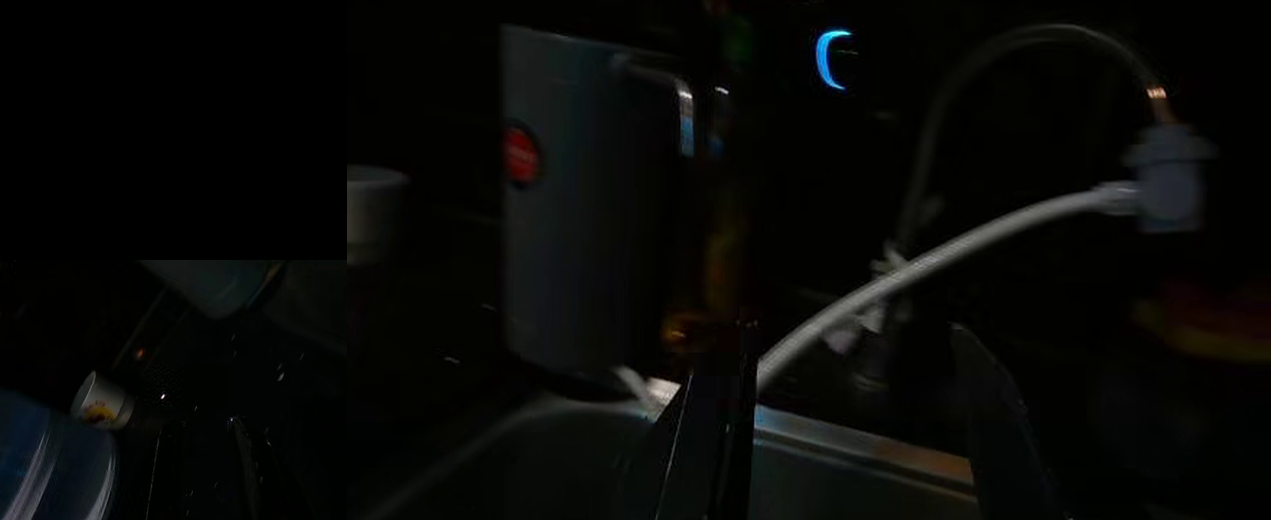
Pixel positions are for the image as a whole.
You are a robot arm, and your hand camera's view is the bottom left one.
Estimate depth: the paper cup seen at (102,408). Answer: 440 mm
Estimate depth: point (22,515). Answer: 322 mm
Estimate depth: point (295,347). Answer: 243 mm
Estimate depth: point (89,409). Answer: 431 mm
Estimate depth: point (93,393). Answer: 432 mm
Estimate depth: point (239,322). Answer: 338 mm
